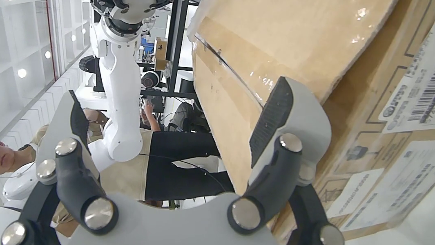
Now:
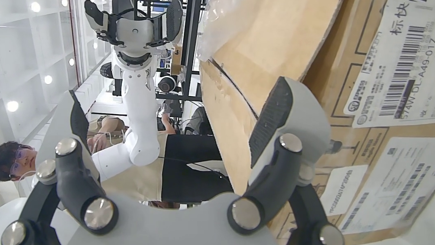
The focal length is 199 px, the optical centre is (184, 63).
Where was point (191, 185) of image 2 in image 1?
[176, 182]
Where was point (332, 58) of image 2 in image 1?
[378, 59]
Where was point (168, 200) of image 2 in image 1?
[151, 199]
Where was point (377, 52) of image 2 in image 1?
[424, 55]
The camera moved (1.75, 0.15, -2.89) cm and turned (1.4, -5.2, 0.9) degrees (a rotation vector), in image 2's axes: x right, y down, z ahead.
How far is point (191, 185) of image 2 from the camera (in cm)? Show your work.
Match in image 1: (176, 182)
Lens distortion: small
Without the rotation = (176, 182) rotated by (-1.4, 5.2, -0.9) degrees = (196, 189)
Disparity in x = 196 − 191 = 5 px, too small to triangulate
Depth ≈ 89.7 cm
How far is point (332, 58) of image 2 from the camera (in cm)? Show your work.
Match in image 1: (378, 59)
Lens distortion: too large to triangulate
Depth ≈ 11.1 cm
